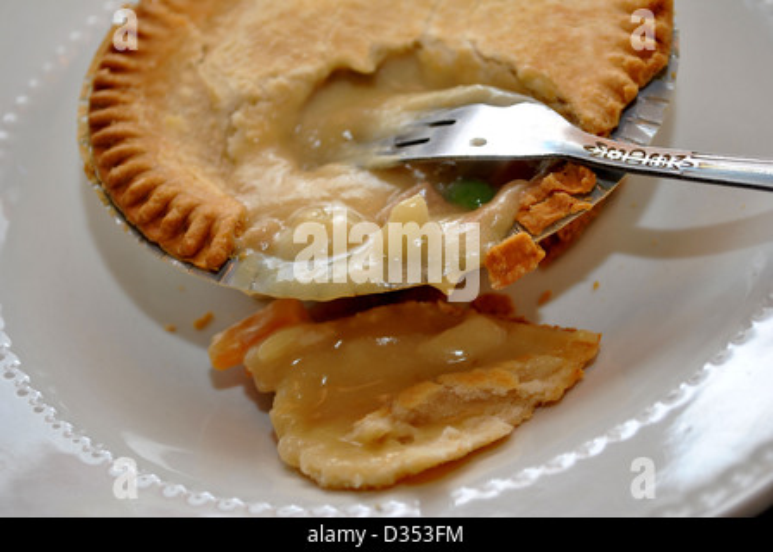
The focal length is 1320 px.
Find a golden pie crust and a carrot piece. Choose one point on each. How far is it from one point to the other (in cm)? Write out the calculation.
Golden pie crust: at (401, 383), depth ≈ 23.2 cm
Carrot piece: at (254, 332), depth ≈ 24.8 cm
Gap in the image plane ≈ 2.9 cm
Depth gap = 24.8 - 23.2 = 1.6 cm
Straight-line distance = √(gap in the image plane² + depth gap²) = √(2.9² + 1.6²) = 3.3 cm
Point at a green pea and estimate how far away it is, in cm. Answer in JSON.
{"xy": [470, 194], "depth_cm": 24.8}
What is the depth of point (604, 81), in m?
0.242
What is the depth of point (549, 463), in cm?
21.0
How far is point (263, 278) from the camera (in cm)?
23.5
